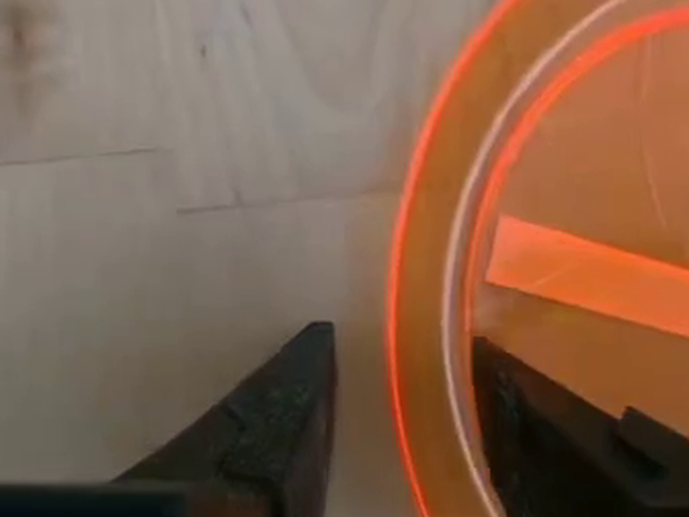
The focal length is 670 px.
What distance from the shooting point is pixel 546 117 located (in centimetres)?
11.9

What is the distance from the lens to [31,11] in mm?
104

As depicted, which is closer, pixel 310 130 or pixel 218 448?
pixel 218 448

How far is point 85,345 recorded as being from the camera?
0.342 feet

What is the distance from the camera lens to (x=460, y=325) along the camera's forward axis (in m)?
0.115

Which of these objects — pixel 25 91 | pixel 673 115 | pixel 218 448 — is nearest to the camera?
pixel 218 448

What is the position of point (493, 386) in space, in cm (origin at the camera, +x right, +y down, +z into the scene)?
(2.0, 1.7, 9.2)

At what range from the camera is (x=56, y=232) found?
104 mm

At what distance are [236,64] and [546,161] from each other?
0.057m

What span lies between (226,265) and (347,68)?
4.0 cm

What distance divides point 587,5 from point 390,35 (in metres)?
0.038

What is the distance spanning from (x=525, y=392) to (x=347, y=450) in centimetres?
4.0

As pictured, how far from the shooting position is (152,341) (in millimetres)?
106

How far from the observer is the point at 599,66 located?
12.1 centimetres

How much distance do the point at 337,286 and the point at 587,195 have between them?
48 millimetres

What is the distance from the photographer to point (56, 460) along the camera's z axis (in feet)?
0.338

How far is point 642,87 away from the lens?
0.402 ft

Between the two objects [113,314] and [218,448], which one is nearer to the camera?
[218,448]

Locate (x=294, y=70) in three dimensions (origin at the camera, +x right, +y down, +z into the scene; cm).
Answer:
(-0.9, -3.2, 11.2)

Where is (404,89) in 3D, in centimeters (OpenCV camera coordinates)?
(1.1, -3.0, 11.5)

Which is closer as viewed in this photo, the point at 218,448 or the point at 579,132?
the point at 218,448

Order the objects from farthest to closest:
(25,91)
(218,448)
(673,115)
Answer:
(673,115)
(25,91)
(218,448)

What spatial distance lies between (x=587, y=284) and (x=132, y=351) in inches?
3.11
